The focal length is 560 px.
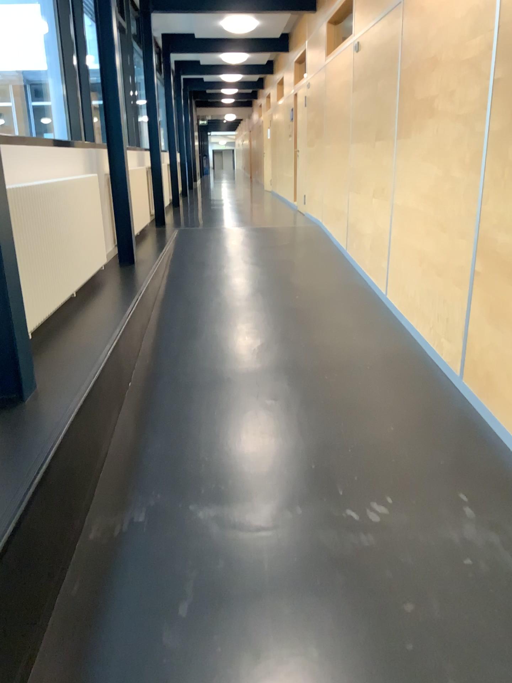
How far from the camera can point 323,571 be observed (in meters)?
2.07

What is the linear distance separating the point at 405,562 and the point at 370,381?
60.9 inches

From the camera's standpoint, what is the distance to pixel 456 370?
3521mm

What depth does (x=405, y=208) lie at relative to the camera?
14.0 feet

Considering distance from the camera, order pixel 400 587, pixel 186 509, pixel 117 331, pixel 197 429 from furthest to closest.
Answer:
pixel 117 331 → pixel 197 429 → pixel 186 509 → pixel 400 587

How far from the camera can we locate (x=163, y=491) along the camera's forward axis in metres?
2.57

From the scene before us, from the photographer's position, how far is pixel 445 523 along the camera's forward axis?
2.33 m

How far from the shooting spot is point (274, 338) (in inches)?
165

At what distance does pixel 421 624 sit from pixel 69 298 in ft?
9.83

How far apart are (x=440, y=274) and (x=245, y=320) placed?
5.17 ft

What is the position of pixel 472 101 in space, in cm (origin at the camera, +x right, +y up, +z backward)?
(119, 127, -309)

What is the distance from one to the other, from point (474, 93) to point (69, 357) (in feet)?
8.42

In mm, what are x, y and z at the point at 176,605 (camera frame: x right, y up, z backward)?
(-268, -924, -1920)

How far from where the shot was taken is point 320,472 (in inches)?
106

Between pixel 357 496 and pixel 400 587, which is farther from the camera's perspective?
pixel 357 496

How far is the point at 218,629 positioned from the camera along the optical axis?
1.82 metres

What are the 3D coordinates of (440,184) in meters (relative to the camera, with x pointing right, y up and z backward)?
(1.18, 0.96, -3.61)

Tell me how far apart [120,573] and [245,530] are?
1.68ft

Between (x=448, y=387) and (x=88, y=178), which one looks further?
(x=88, y=178)

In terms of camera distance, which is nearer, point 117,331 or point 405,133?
point 117,331

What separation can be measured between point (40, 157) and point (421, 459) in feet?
9.30

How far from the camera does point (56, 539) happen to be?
6.38 feet

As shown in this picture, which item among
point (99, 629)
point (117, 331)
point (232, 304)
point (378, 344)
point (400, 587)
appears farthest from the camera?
point (232, 304)
